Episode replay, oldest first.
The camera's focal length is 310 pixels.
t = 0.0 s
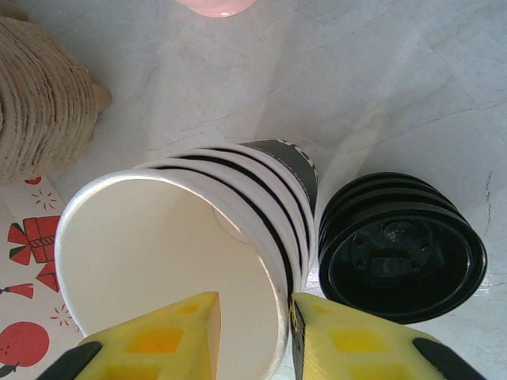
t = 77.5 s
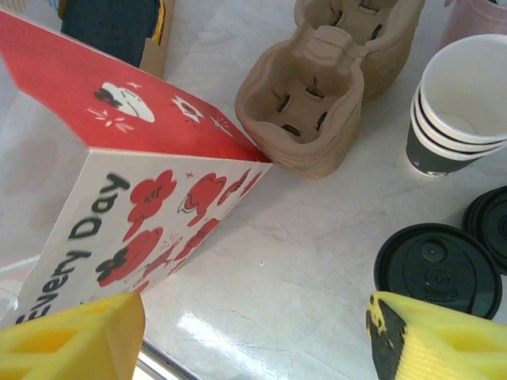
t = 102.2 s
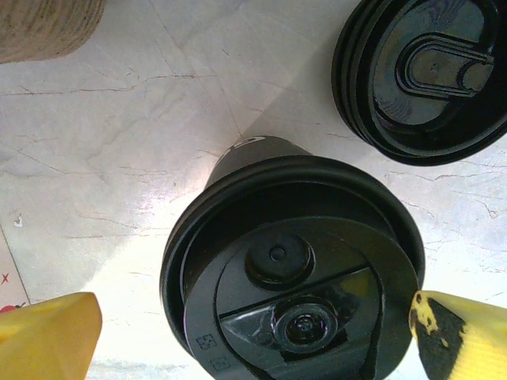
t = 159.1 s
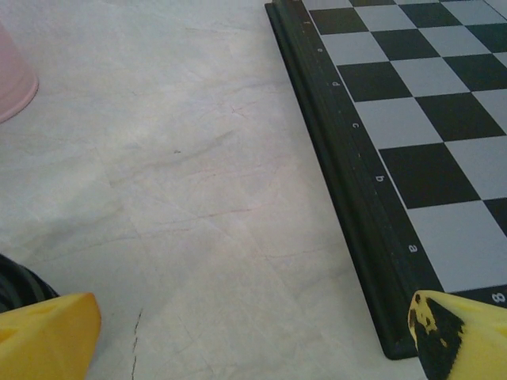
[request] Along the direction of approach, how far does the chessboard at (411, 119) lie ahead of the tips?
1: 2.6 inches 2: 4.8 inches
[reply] 2
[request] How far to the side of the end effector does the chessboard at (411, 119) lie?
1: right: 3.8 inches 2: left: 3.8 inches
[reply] 1
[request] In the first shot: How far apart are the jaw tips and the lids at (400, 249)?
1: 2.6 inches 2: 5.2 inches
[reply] 2
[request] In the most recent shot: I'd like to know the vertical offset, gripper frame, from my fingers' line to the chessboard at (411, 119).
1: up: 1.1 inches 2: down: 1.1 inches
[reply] 1
